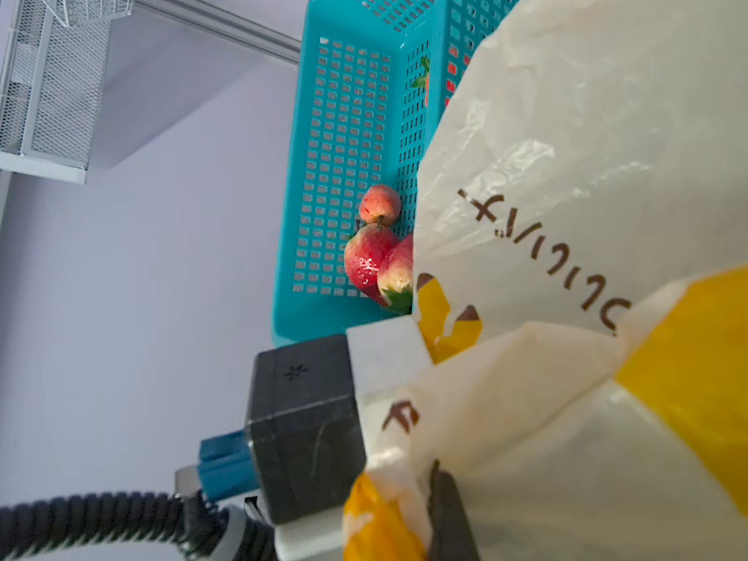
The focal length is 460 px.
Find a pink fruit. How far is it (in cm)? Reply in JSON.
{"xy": [370, 248], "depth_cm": 42.6}
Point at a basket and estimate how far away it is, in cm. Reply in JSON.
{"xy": [374, 55], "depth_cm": 50.8}
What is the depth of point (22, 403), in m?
0.608
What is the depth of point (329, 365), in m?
0.108
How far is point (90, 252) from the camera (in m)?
0.654
